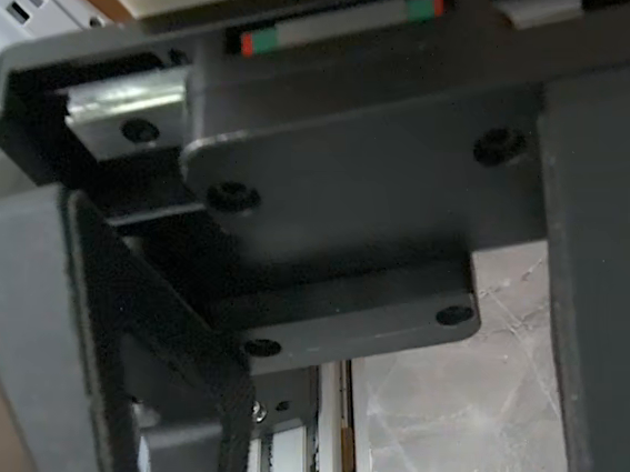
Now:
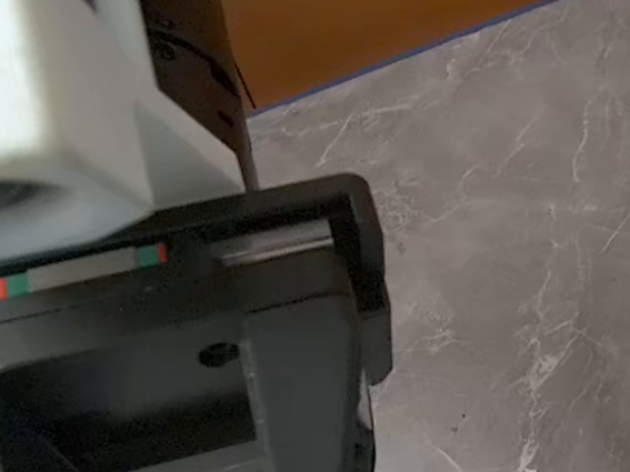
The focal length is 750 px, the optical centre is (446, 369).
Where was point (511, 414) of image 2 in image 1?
out of view
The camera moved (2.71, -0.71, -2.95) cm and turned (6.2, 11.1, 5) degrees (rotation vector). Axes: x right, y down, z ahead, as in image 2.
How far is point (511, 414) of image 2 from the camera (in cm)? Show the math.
Same point in image 1: out of view, so can't triangulate
Depth by eye ≈ 43.8 cm
